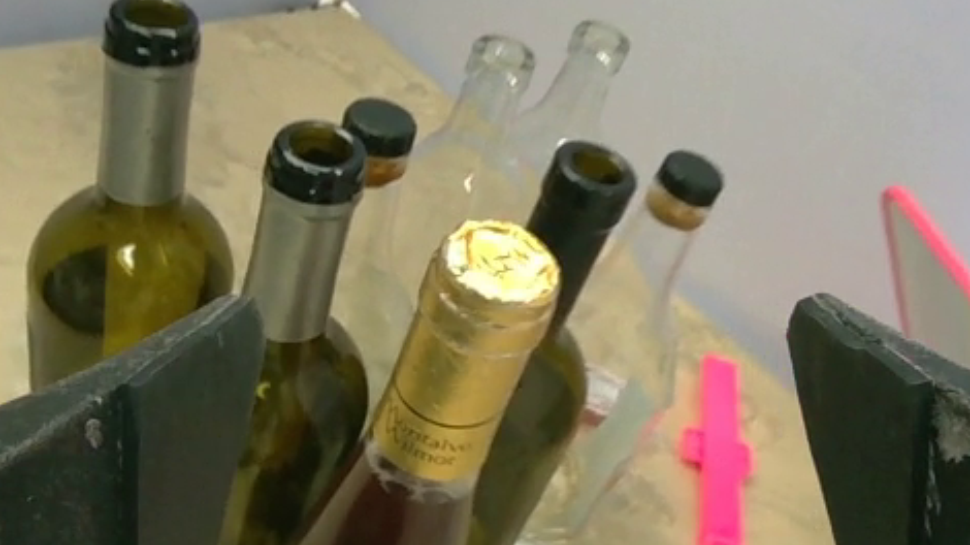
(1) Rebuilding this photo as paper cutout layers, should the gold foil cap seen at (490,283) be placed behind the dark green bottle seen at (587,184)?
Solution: no
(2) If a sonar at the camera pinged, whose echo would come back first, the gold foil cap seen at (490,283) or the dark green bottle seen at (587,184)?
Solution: the gold foil cap
